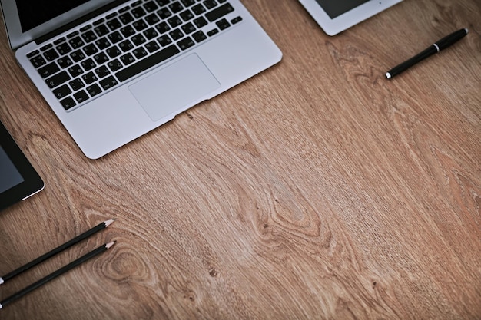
Check the length of the black pen.

Approximately 0.13 metres.

Please tell me how long the spacebar key @ (147, 63) is.

Roughly 0.09 metres at its longest.

For my lab report, what is the width of the black pen?

It measures about 0.01 metres.

How far is the black pen @ (428, 52) away from the spacebar key @ (147, 63)?

Around 0.40 metres.

